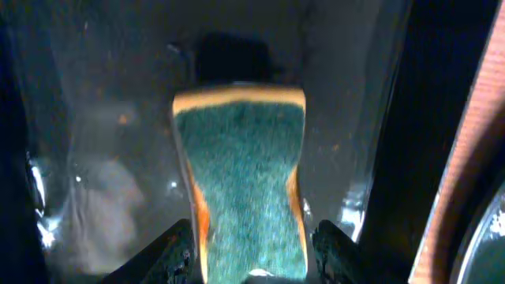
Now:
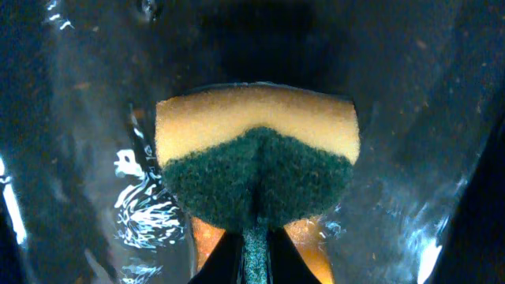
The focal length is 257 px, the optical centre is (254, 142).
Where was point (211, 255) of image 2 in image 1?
on the gripper
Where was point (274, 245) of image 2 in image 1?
on the gripper
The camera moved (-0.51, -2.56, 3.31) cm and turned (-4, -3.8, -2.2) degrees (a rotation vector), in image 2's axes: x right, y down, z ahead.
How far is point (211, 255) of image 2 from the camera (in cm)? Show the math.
Same point in image 1: it moves with the camera, so can't triangulate
Depth ≈ 6.7 cm
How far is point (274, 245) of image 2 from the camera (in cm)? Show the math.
Same point in image 1: it moves with the camera, so can't triangulate
Depth ≈ 7.2 cm
